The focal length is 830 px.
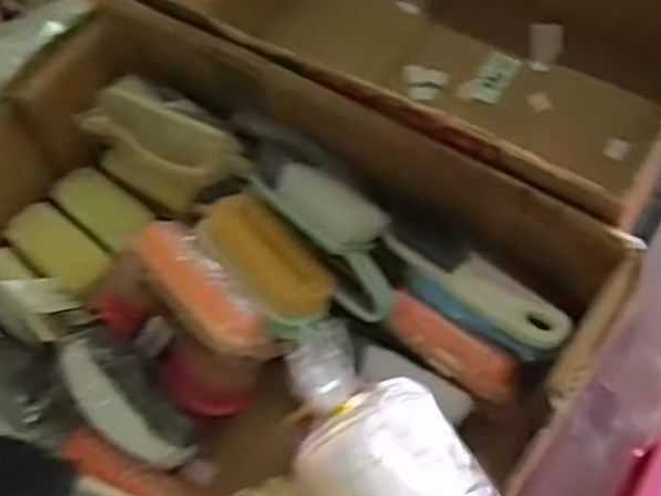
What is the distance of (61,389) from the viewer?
0.637 m

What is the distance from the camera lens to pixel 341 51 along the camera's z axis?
84.8cm

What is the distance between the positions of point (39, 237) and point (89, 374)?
0.542 ft

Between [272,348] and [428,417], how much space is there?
0.270 m

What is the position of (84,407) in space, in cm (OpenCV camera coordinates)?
(-17.4, 11.3, 62.4)

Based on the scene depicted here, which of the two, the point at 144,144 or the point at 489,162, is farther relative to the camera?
the point at 144,144

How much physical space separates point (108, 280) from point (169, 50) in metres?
0.198

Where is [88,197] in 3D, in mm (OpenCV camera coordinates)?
(-214, -46, 760)

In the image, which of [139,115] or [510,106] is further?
[510,106]

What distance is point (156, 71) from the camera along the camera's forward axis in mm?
724

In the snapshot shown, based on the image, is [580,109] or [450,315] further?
[580,109]

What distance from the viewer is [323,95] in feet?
2.147

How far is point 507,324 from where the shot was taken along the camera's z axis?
606 millimetres

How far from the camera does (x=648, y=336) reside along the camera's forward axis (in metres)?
1.169

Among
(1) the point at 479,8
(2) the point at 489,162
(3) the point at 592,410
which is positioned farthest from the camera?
(3) the point at 592,410

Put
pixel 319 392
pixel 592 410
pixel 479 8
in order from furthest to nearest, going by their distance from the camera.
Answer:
pixel 592 410
pixel 479 8
pixel 319 392

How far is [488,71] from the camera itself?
0.827m

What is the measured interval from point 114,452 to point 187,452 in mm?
52

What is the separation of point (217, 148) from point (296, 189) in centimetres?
8.4

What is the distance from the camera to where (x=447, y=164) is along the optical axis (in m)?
0.618

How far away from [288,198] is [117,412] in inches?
7.77

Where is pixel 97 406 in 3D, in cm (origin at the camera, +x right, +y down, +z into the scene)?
(-16.5, 11.2, 62.1)

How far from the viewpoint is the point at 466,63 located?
2.748 feet
